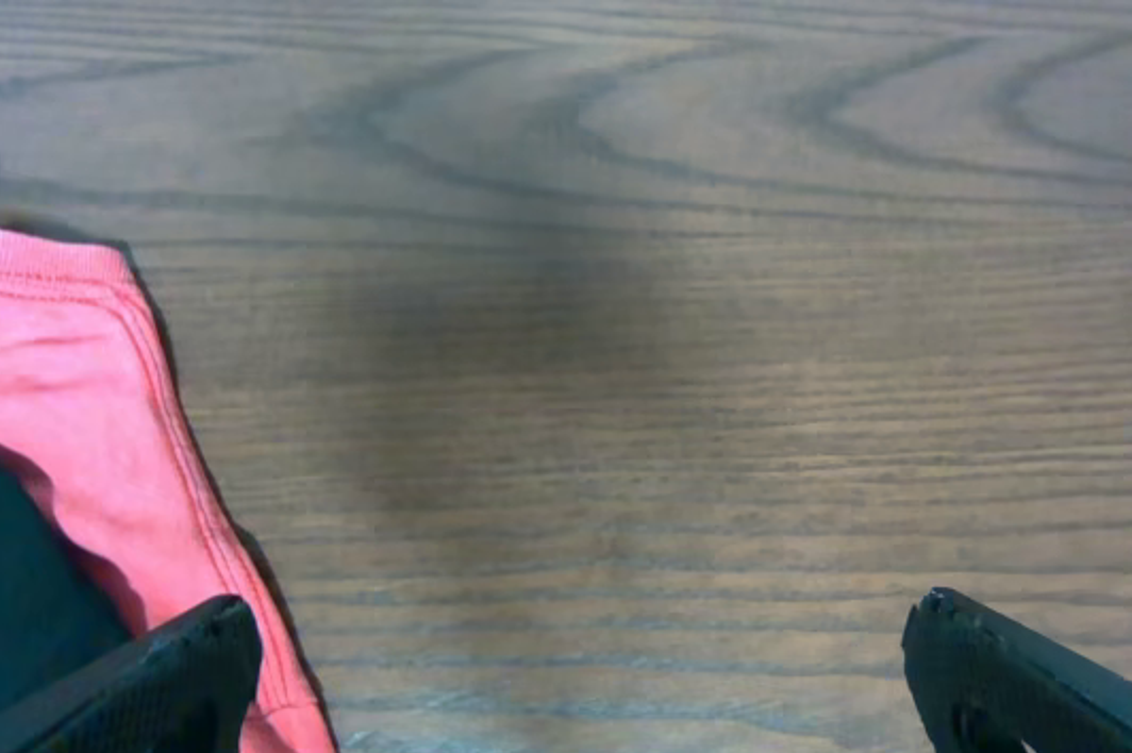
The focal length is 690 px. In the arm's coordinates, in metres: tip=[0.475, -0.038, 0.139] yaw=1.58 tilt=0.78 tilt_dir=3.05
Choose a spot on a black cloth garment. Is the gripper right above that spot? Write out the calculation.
Black cloth garment: at (9, 620)
Spot straight below the gripper: (539, 619)
Error right in the image ≈ -0.157 m
Error up in the image ≈ -0.002 m
Image right, in the arm's axes = (cos(yaw), sin(yaw)) = (cos(1.58), sin(1.58)) = (-0.009, 1.000)
Image up, in the arm's axes = (-sin(yaw), cos(yaw)) = (-1.000, -0.009)
Move = error right · image right + error up · image up = -0.157 · (-0.009, 1.000) + (-0.002) · (-1.000, -0.009) = (0.003, -0.157) m
New position = tip + move = (0.475, -0.038) + (0.003, -0.157) = (0.478, -0.195) m
Distance to move = √(0.003² + (-0.157)²) = 0.157 m
Lined up (within 0.02 m)? 0.157 ≥ 0.02, so no
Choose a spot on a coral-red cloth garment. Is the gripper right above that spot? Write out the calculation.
Coral-red cloth garment: at (47, 362)
Spot straight below the gripper: (539, 619)
Error right in the image ≈ -0.169 m
Error up in the image ≈ 0.082 m
Image right, in the arm's axes = (cos(yaw), sin(yaw)) = (cos(1.58), sin(1.58)) = (-0.009, 1.000)
Image up, in the arm's axes = (-sin(yaw), cos(yaw)) = (-1.000, -0.009)
Move = error right · image right + error up · image up = -0.169 · (-0.009, 1.000) + 0.082 · (-1.000, -0.009) = (-0.080, -0.170) m
New position = tip + move = (0.475, -0.038) + (-0.080, -0.170) = (0.395, -0.208) m
Distance to move = √((-0.080)² + (-0.170)²) = 0.188 m
Lined up (within 0.02 m)? 0.188 ≥ 0.02, so no
